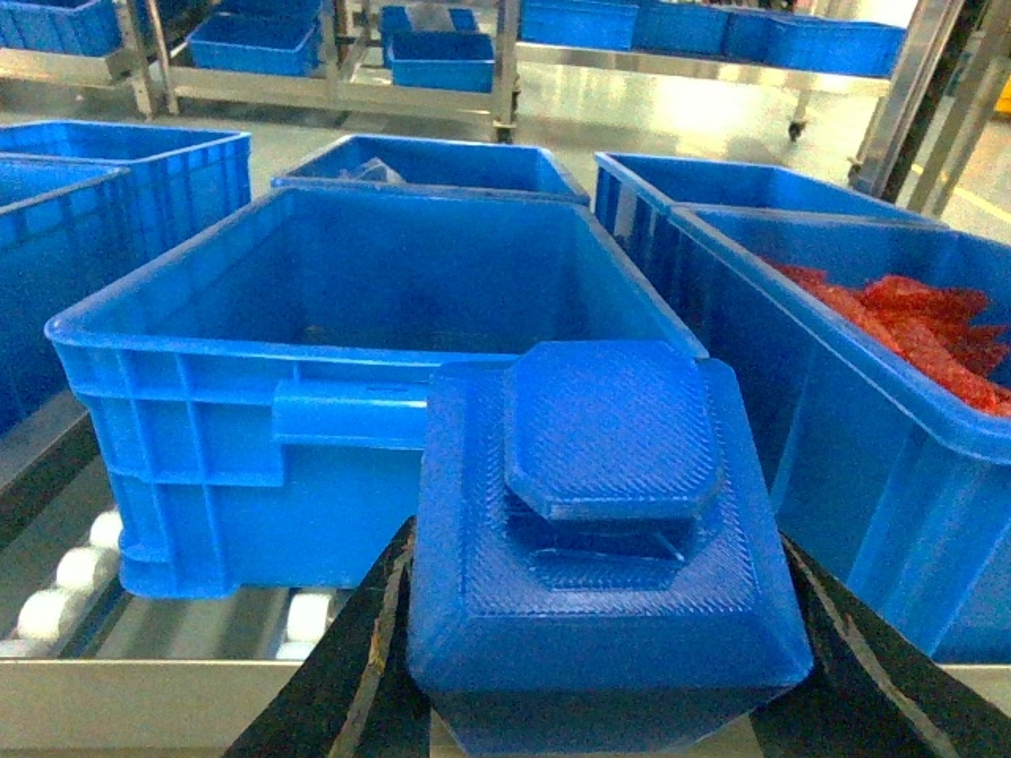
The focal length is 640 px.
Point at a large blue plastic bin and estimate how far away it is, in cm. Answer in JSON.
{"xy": [605, 604], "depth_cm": 6.3}
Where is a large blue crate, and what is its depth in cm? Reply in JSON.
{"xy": [250, 371], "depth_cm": 29.1}
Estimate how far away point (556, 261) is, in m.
0.69
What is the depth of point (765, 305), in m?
0.47
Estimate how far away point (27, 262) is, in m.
0.50
